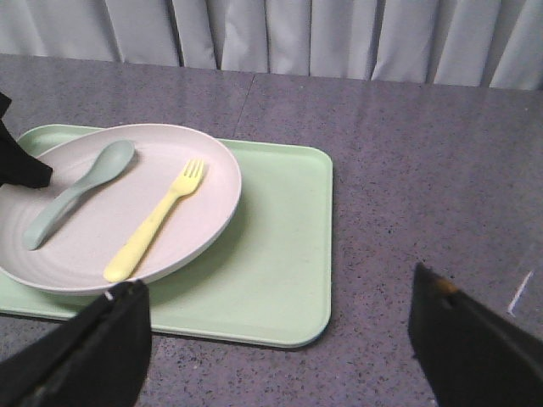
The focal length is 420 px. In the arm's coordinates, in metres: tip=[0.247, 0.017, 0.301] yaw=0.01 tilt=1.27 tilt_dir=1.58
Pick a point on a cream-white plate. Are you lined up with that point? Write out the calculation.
Cream-white plate: at (66, 266)
Spot straight below the gripper: below the image
Gap right in the image ≈ -0.183 m
Gap up in the image ≈ 0.180 m
Image right, in the arm's axes = (cos(yaw), sin(yaw)) = (cos(0.01), sin(0.01)) = (1.000, 0.010)
Image up, in the arm's axes = (-sin(yaw), cos(yaw)) = (-0.010, 1.000)
Move = gap right * image right + gap up * image up = -0.183 * (1.000, 0.010) + 0.180 * (-0.010, 1.000) = (-0.185, 0.178) m
Target = tip + move = (0.247, 0.017) + (-0.185, 0.178) = (0.062, 0.195) m
Distance to move = sqrt((-0.185)^2 + 0.178^2) = 0.257 m
Lined up (within 0.02 m)? 0.257 >= 0.02, so no
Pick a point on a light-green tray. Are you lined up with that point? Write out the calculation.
Light-green tray: at (257, 288)
Spot straight below the gripper: below the image
Gap right in the image ≈ -0.016 m
Gap up in the image ≈ 0.159 m
Image right, in the arm's axes = (cos(yaw), sin(yaw)) = (cos(0.01), sin(0.01)) = (1.000, 0.010)
Image up, in the arm's axes = (-sin(yaw), cos(yaw)) = (-0.010, 1.000)
Move = gap right * image right + gap up * image up = -0.016 * (1.000, 0.010) + 0.159 * (-0.010, 1.000) = (-0.018, 0.159) m
Target = tip + move = (0.247, 0.017) + (-0.018, 0.159) = (0.229, 0.176) m
Distance to move = sqrt((-0.018)^2 + 0.159^2) = 0.160 m
Lined up (within 0.02 m)? 0.160 >= 0.02, so no
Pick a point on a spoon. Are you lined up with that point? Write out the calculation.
Spoon: at (112, 160)
Spot straight below the gripper: below the image
Gap right in the image ≈ -0.180 m
Gap up in the image ≈ 0.319 m
Image right, in the arm's axes = (cos(yaw), sin(yaw)) = (cos(0.01), sin(0.01)) = (1.000, 0.010)
Image up, in the arm's axes = (-sin(yaw), cos(yaw)) = (-0.010, 1.000)
Move = gap right * image right + gap up * image up = -0.180 * (1.000, 0.010) + 0.319 * (-0.010, 1.000) = (-0.183, 0.317) m
Target = tip + move = (0.247, 0.017) + (-0.183, 0.317) = (0.064, 0.334) m
Distance to move = sqrt((-0.183)^2 + 0.317^2) = 0.366 m
Lined up (within 0.02 m)? 0.366 >= 0.02, so no
